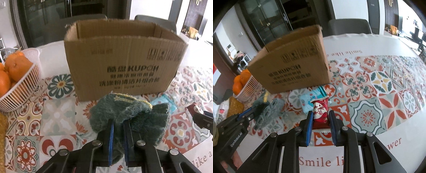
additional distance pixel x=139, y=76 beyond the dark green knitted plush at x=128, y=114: 9.7 centimeters
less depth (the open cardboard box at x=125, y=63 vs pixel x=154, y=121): pixel x=154, y=121
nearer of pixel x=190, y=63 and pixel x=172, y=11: pixel x=190, y=63
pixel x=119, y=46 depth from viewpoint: 15.9 centimeters
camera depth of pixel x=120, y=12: 127.6 centimeters
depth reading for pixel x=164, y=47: 16.3 centimeters
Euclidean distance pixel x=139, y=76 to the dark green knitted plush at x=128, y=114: 11.9 centimeters
